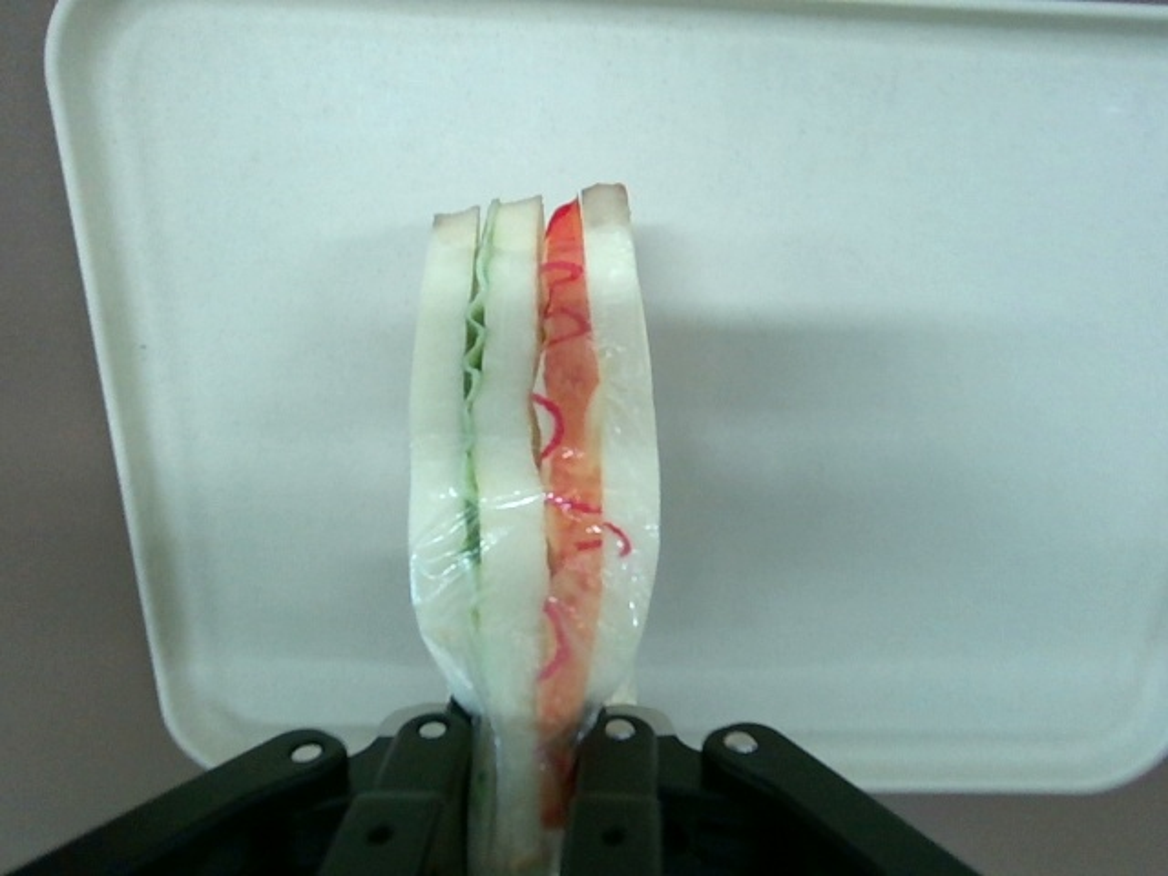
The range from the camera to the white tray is 21.6 cm.
